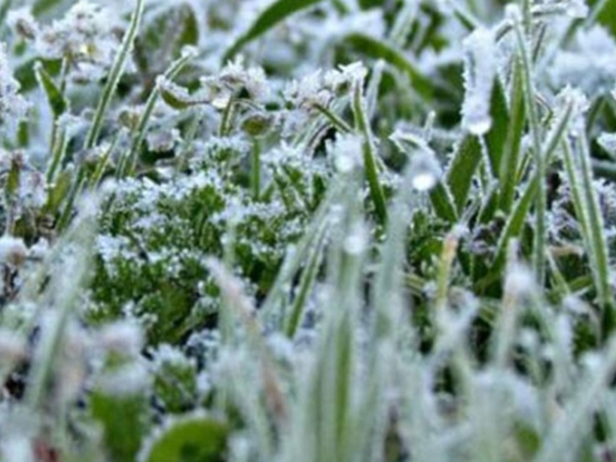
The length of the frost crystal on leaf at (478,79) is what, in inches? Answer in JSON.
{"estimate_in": 0.6}
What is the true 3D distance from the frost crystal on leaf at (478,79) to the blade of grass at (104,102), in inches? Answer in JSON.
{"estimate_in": 2.5}
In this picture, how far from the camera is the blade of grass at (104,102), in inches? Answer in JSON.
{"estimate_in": 12.1}
